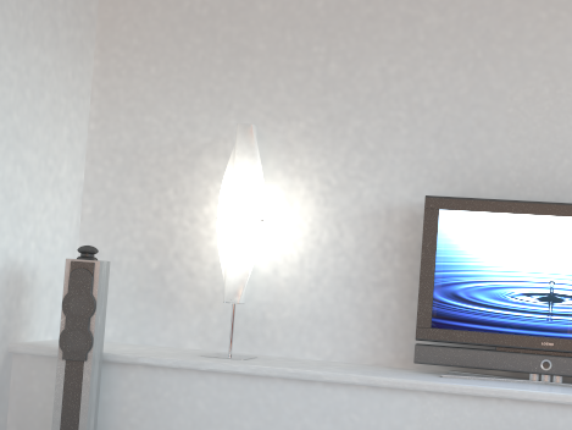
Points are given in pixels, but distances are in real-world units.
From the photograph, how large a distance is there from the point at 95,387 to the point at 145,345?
0.83 metres

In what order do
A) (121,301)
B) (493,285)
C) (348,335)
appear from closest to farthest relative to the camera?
(493,285), (348,335), (121,301)

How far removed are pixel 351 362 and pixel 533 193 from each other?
1.34 metres

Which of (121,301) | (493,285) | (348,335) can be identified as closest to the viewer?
(493,285)

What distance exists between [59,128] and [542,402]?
303 cm

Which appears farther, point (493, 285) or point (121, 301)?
point (121, 301)

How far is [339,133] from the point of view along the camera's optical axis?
5999 mm

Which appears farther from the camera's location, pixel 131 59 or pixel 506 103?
pixel 131 59

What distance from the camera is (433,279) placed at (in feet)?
18.2

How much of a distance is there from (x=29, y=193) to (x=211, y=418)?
155 cm

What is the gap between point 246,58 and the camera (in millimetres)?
6195

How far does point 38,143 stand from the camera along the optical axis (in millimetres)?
5954

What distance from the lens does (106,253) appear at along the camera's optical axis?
6371mm

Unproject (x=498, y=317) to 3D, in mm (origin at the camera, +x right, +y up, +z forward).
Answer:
(1079, -518, 5425)

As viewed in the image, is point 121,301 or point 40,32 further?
point 121,301

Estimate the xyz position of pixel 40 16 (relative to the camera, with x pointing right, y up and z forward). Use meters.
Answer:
(-1.29, 1.05, 5.91)

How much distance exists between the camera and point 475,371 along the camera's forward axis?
224 inches

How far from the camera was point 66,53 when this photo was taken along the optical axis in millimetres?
6178

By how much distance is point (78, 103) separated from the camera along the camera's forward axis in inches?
250

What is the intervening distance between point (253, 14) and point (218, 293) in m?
1.59

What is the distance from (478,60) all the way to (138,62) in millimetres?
1983

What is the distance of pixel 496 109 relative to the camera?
5.74m

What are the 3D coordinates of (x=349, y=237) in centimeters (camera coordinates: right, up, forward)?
(35, -12, 594)
